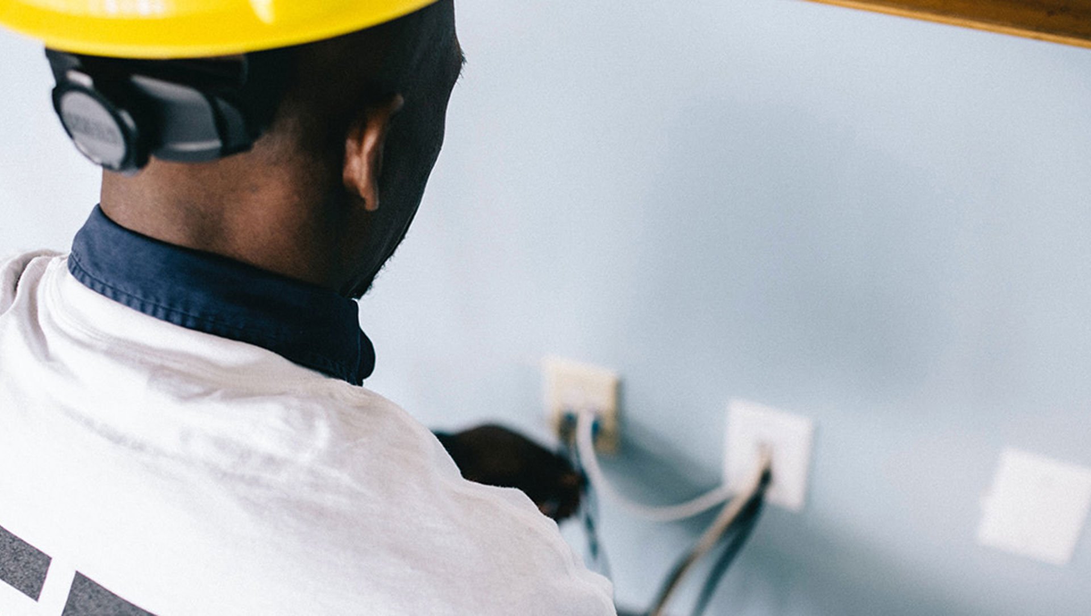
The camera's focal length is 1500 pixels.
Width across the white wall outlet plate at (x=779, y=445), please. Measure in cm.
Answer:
Around 11.6 centimetres across.
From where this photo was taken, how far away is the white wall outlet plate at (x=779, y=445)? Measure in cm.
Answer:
Estimated at 168.4 centimetres.
